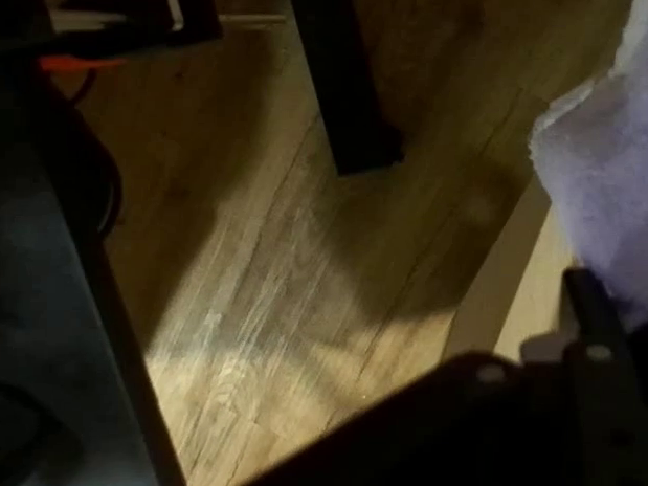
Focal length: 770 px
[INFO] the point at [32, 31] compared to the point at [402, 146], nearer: The point at [32, 31]
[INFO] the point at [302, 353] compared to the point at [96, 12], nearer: The point at [96, 12]
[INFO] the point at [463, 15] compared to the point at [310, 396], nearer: The point at [463, 15]
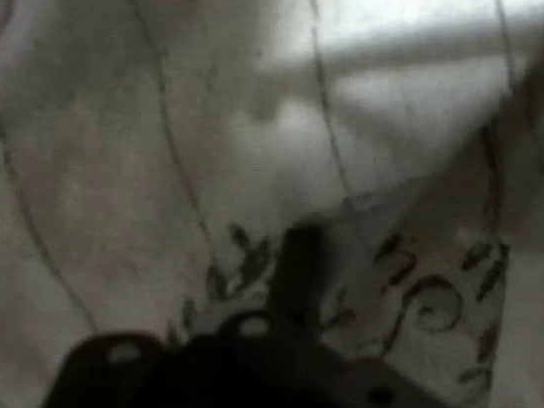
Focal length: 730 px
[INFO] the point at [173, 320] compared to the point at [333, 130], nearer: The point at [333, 130]
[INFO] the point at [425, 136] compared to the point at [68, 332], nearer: The point at [425, 136]
